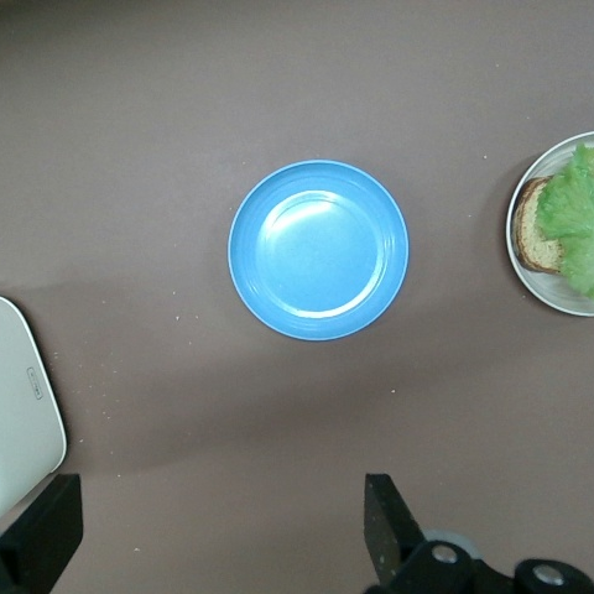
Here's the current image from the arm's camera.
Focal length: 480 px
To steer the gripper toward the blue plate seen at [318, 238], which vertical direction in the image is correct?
Up
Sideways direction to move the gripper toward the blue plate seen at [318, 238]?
Right
